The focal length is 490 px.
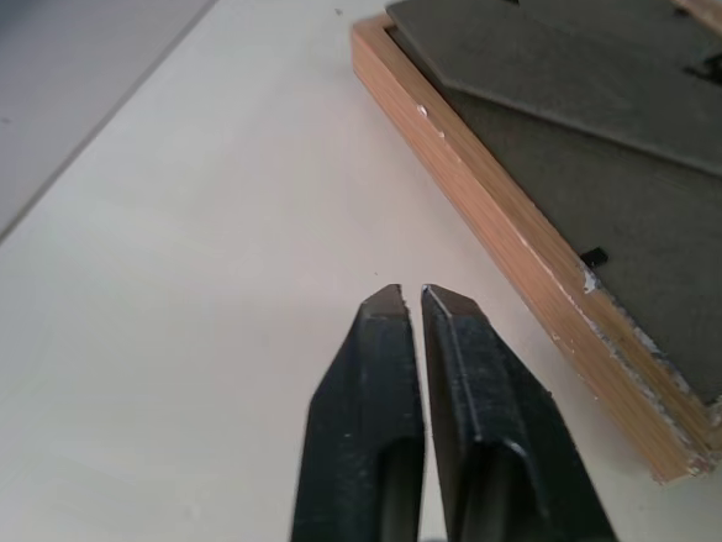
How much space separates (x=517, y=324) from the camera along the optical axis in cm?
15.2

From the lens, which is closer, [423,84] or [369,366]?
[369,366]

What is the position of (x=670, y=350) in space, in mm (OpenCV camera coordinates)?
(81, 21, 124)

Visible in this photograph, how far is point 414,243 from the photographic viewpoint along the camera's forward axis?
170 mm

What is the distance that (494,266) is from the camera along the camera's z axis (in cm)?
16.3

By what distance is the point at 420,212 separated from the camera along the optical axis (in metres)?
0.176

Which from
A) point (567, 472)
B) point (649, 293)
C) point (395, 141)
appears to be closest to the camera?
point (567, 472)

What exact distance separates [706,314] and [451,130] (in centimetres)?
9.4

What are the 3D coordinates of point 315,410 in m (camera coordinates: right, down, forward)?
(-0.006, 0.019, 0.065)

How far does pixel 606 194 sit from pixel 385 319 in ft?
0.368

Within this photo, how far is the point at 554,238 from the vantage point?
0.142 meters

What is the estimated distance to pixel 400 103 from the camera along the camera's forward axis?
0.182m

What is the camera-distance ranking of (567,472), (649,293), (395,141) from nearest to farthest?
(567,472)
(649,293)
(395,141)

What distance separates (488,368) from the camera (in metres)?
0.068

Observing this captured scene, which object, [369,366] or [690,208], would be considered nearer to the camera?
[369,366]

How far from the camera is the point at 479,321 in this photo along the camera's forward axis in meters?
0.078

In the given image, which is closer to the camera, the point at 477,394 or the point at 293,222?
the point at 477,394

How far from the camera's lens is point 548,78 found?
0.561 feet

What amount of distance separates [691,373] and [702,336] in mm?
12

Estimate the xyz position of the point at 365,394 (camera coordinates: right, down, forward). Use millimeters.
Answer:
(1, 16, 61)

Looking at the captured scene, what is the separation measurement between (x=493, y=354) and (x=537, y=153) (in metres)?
0.111

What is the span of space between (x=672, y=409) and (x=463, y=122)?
10.7cm

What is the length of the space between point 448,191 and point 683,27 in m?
0.132
